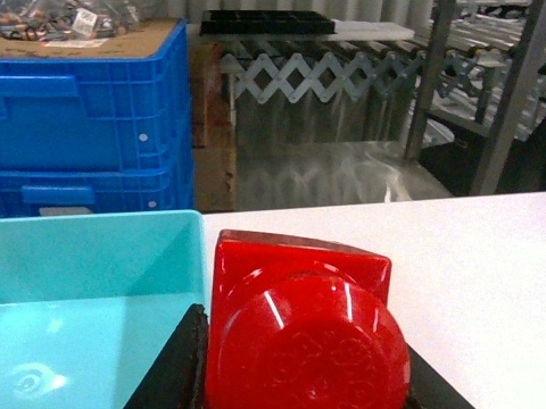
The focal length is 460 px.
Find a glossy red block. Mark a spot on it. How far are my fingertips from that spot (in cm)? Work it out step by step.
Where the fingertips would meet: at (273, 334), depth ≈ 10.1 cm
Glossy red block: at (308, 358), depth ≈ 6.4 cm
Ahead = object depth - fingertip depth = 6.4 - 10.1 = -3.7 cm
Right of the fingertips ≈ 0.2 cm
Down from the fingertips ≈ -0.5 cm
Straight-line distance = √(ahead² + right² + down²) = √((-3.7)² + 0.2² + (-0.5)²) = 3.7 cm
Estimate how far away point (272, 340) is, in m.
0.06
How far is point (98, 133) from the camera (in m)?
0.64
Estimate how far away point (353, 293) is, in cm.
7.0
